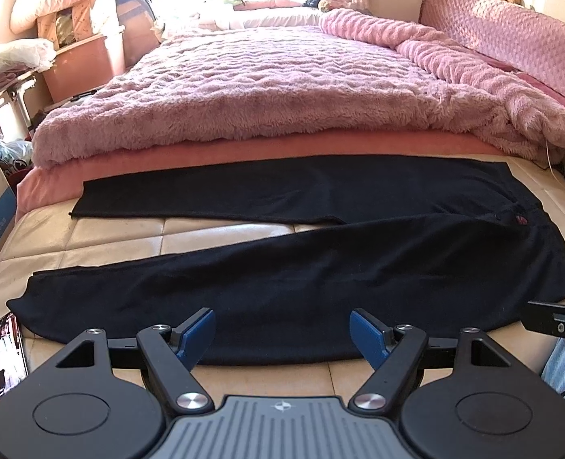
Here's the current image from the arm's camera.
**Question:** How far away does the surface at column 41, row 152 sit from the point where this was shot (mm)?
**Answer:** 543 mm

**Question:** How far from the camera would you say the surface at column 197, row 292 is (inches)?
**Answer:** 14.2 in

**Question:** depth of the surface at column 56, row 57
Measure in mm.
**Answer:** 1320 mm

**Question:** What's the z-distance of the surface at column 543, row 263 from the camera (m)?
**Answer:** 0.355 m

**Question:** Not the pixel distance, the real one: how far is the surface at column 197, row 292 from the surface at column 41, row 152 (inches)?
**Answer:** 22.7 in

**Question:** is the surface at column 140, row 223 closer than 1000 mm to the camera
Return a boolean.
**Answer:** true

